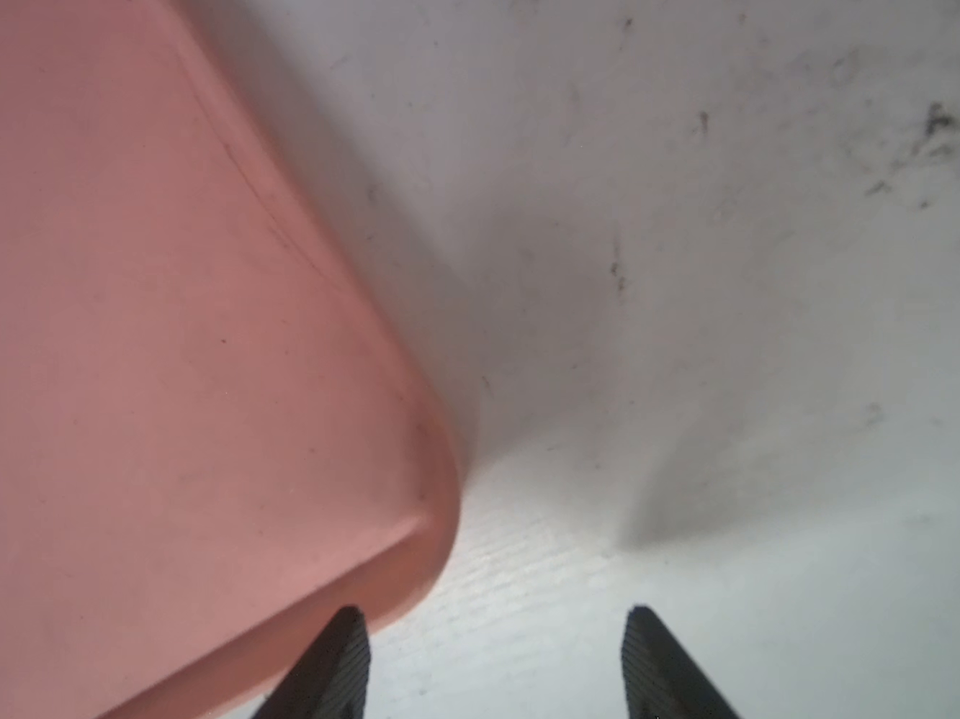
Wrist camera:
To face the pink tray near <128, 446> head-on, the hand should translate 3.5 inches to the left and 0.7 inches up.
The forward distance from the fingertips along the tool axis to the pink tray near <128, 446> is 1.3 inches.
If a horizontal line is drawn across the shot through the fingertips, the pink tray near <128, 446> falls above it.
